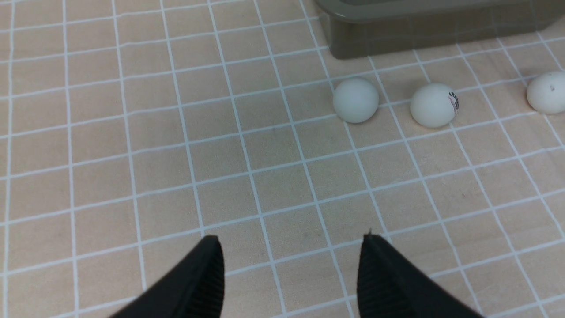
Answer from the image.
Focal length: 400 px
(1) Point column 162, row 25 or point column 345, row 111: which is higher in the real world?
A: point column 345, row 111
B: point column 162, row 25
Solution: A
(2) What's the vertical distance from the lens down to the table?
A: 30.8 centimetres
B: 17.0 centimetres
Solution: A
